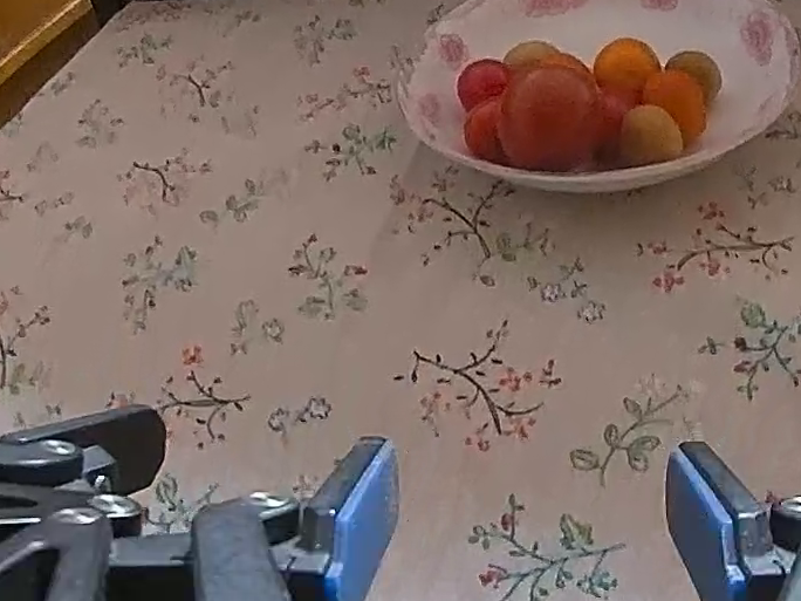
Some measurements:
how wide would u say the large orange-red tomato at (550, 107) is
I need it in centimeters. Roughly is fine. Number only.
4
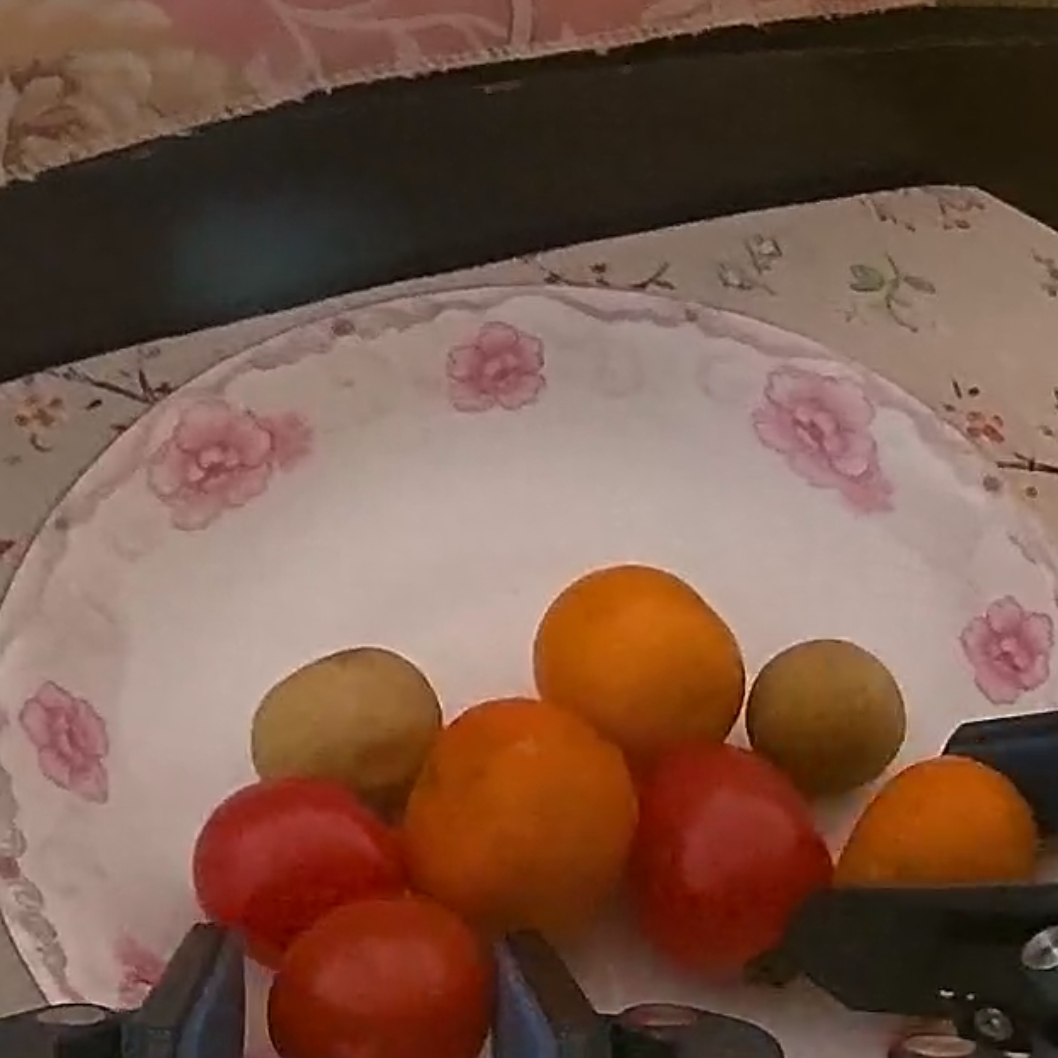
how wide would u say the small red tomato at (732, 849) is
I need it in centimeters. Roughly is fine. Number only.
3
